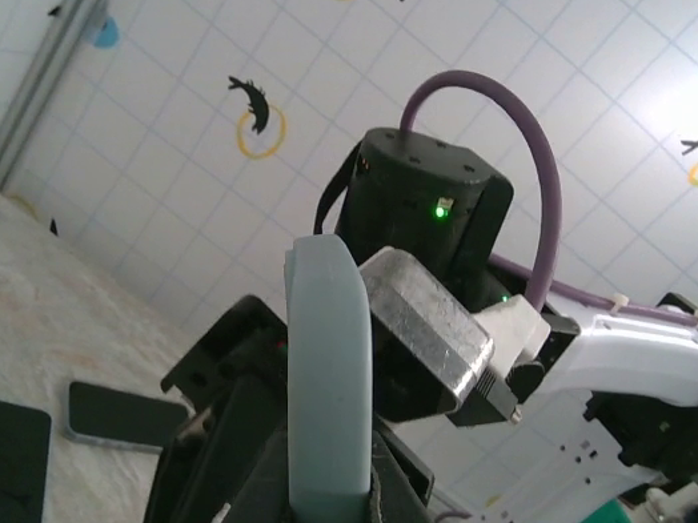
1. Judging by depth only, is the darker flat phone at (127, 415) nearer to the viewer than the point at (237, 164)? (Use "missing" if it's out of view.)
yes
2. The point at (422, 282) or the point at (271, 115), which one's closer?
the point at (422, 282)
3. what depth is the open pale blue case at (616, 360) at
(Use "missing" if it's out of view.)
missing
